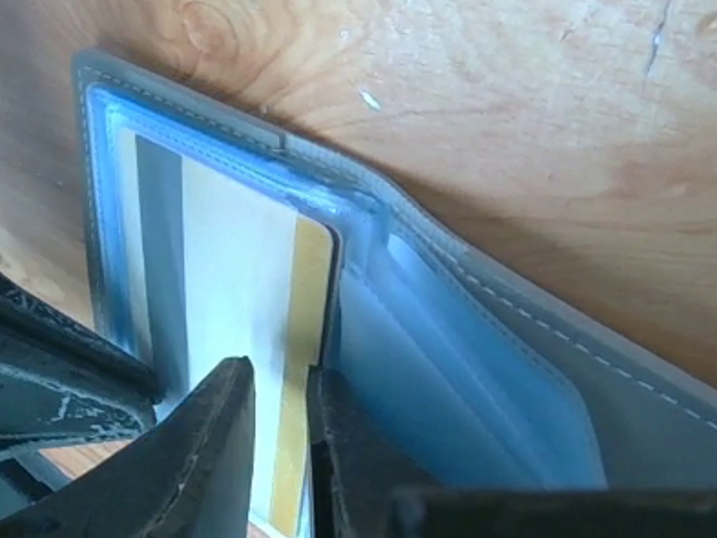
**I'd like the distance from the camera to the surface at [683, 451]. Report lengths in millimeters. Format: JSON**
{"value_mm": 104}

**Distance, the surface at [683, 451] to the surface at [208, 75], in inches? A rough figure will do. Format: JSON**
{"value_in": 4}

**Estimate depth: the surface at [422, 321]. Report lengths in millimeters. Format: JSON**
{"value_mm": 120}

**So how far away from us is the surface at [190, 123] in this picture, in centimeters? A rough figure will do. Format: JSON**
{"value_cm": 15}

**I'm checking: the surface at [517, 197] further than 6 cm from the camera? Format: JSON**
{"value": true}

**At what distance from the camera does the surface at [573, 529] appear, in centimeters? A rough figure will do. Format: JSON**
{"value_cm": 3}

